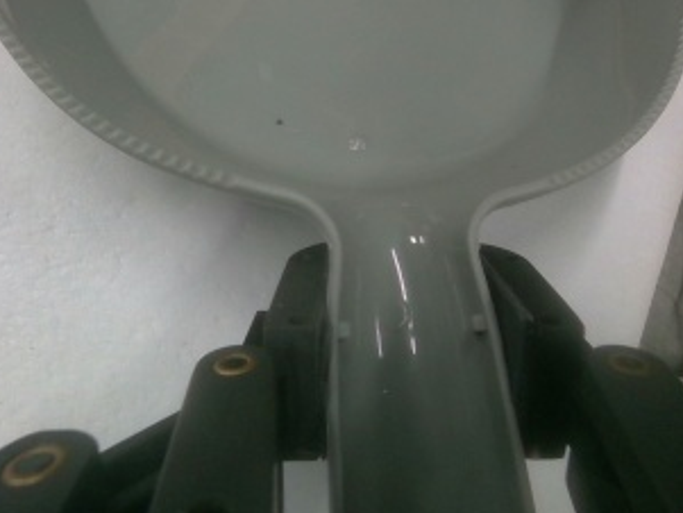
- Relative to the camera, is the spot at (663,355) nearer than the spot at (323,414)?
A) No
B) Yes
- A)
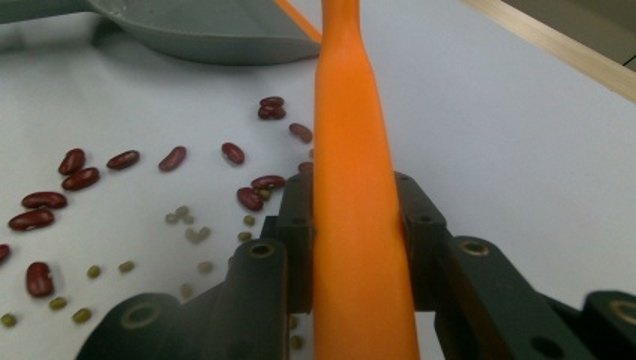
- Relative to the camera, is the spot at (116,156) nearer than the spot at (591,104)?
A) No
B) Yes
- B)
